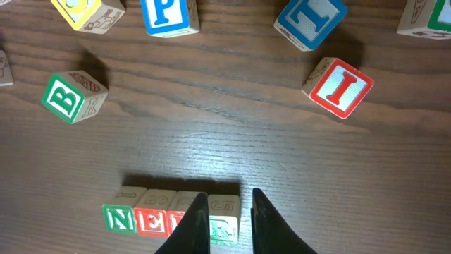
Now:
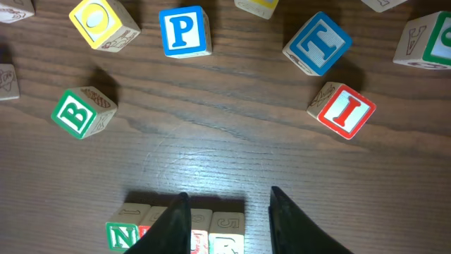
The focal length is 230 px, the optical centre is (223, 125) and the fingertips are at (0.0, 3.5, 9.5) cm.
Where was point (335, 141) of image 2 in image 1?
[332, 122]
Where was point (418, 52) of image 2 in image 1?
[424, 19]
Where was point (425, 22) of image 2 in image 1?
out of view
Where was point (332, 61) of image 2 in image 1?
[325, 34]
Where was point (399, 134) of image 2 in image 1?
[403, 112]
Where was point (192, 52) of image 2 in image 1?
[175, 30]
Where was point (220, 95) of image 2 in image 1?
[211, 75]
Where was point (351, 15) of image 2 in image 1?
out of view
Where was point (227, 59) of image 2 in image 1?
[216, 37]
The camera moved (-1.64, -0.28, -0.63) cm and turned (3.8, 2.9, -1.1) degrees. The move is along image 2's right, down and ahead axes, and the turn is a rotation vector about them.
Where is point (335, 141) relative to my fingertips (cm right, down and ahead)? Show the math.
Match in image 1: (332, 122)
Lens distortion: small
Without the rotation = (332, 122) rotated by (-3.8, -2.9, 1.1) degrees = (318, 139)
Shift in x = 318 - 335 = -17 px
Pixels from centre = 318 - 223 = 95 px
Depth = (focal length * move right - pixels from centre * move ahead) / shift = (230 * (-1.64) - 95 * (-0.63)) / (-17) = (-377.2 - (-59.85)) / (-17) = -317.35 / (-17) = 18.7 cm
Right of the camera = (x - centre x) * depth / focal length = (335 - 223) * 18.7 / 230 = 9.1 cm
Down from the camera = (y - centre y) * depth / focal length = (141 - 125) * 18.7 / 230 = 1.3 cm
Offset = (right, down, depth) - fingertips = (9.1, 1.3, 18.7) - (0.0, 3.5, 9.5) = (9.1, -2.2, 9.2) cm
Between the fingers? no
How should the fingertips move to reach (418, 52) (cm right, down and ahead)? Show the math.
Match in image 1: (424, 19)
Lens distortion: small
Without the rotation = (424, 19) rotated by (-3.8, -2.9, 1.1) degrees = (401, 44)
Shift in x = 401 - 418 = -17 px
Pixels from centre = 401 - 223 = 178 px
Depth = (focal length * move right - pixels from centre * move ahead) / shift = (230 * (-1.64) - 178 * (-0.63)) / (-17) = (-377.2 - (-112.14)) / (-17) = -265.06 / (-17) = 15.6 cm
Right of the camera: about 13.5 cm
Down from the camera: about -5.0 cm
Offset = (right, down, depth) - fingertips = (13.5, -5.0, 15.6) - (0.0, 3.5, 9.5) = (13.5, -8.5, 6.1) cm
Between the fingers? no
